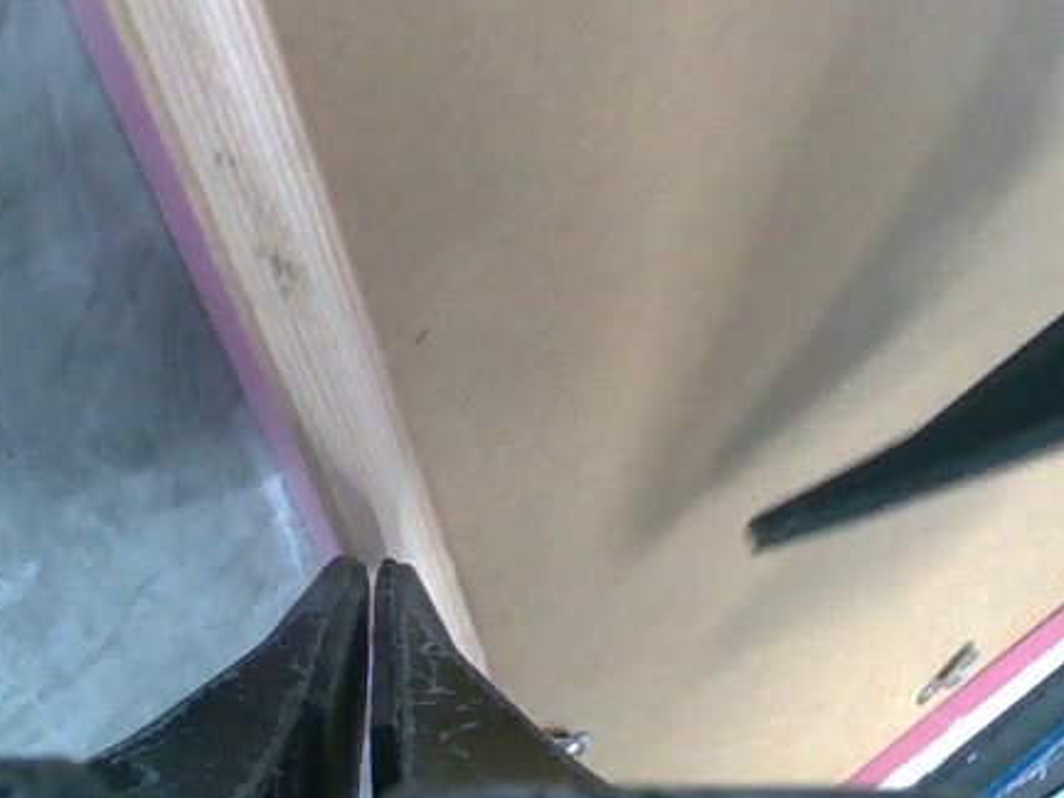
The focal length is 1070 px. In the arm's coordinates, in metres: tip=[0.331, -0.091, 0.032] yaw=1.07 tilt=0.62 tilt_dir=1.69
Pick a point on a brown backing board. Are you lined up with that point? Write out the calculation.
Brown backing board: at (710, 129)
Where the gripper would land if lowered straight down: (315, 516)
Error right in the picture ≈ 0.064 m
Error up in the picture ≈ 0.052 m
Picture right, in the arm's axes = (cos(yaw), sin(yaw)) = (cos(1.07), sin(1.07)) = (0.480, 0.877)
Picture up, in the arm's axes = (-sin(yaw), cos(yaw)) = (-0.877, 0.480)
Move = error right * picture right + error up * picture up = 0.064 * (0.480, 0.877) + 0.052 * (-0.877, 0.480) = (-0.015, 0.081) m
Target = tip + move = (0.331, -0.091) + (-0.015, 0.081) = (0.316, -0.010) m
Length of the move = sqrt((-0.015)^2 + 0.081^2) = 0.082 m
Lined up (within 0.02 m)? 0.082 >= 0.02, so no
